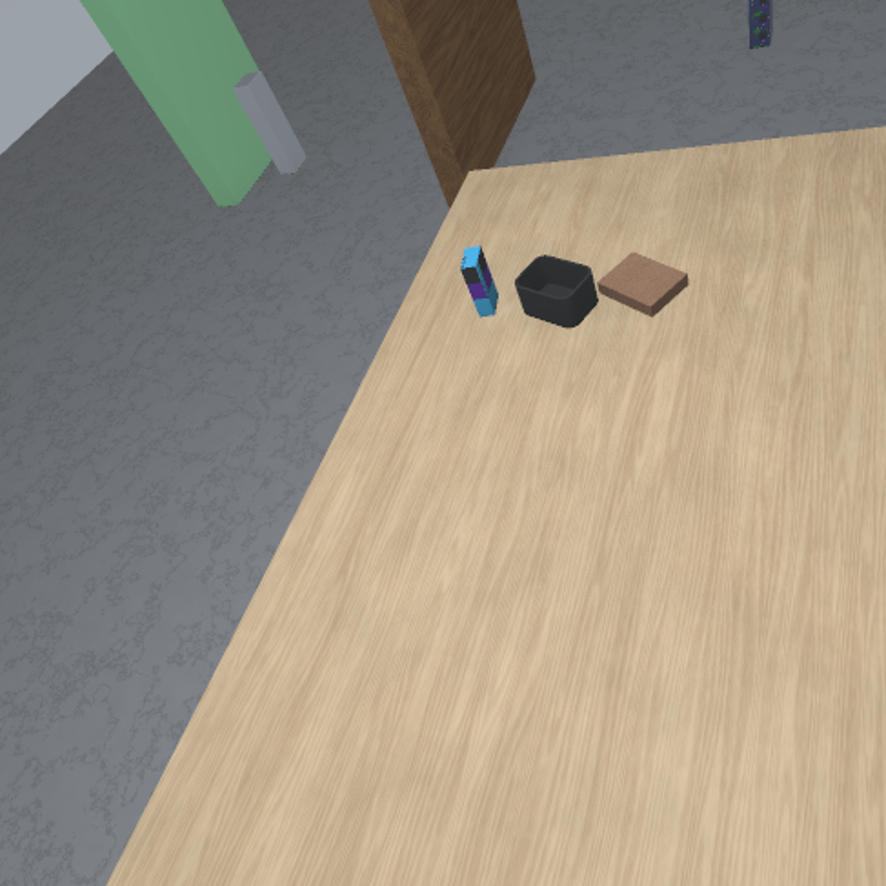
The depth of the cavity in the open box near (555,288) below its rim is 37 millimeters.
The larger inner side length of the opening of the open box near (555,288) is 70 millimeters.
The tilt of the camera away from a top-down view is 44°.
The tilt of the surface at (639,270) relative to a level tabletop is 0°.
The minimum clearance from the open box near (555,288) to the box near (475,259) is 33 millimeters.
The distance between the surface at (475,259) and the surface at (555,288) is 100 millimeters.
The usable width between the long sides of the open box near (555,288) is 49 millimeters.
